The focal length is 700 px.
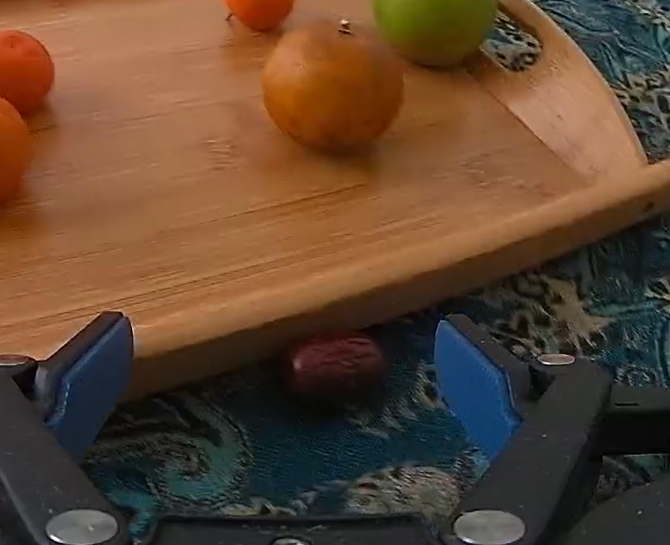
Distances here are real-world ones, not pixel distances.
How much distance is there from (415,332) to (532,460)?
0.138 m

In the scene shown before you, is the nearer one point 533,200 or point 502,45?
point 533,200

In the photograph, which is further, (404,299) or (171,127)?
(171,127)

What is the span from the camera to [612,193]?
0.778ft

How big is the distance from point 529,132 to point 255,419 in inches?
6.94

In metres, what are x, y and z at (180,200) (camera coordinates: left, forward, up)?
(0.052, 0.232, 0.024)

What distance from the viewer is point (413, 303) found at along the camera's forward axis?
21.3 cm

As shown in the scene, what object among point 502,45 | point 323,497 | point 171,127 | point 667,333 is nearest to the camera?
point 323,497

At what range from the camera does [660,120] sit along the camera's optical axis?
314 mm

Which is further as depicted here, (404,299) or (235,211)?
(235,211)

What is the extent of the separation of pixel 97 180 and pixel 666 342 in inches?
8.18

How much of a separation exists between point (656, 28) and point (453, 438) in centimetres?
33.9

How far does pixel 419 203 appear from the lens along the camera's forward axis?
0.814ft

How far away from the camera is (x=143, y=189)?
23.3 cm

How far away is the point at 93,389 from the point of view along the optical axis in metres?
0.116

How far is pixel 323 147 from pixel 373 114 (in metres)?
0.022

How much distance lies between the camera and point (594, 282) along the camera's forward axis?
24.2 cm

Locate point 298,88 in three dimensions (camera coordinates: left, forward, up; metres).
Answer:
(0.012, 0.232, 0.063)

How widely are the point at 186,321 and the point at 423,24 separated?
17.9 centimetres

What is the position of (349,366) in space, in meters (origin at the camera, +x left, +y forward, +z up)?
(-0.004, 0.189, -0.026)

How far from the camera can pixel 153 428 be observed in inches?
7.11

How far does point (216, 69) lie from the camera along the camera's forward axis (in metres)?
0.286

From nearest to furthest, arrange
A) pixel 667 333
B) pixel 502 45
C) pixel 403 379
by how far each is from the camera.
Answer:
pixel 403 379 → pixel 667 333 → pixel 502 45
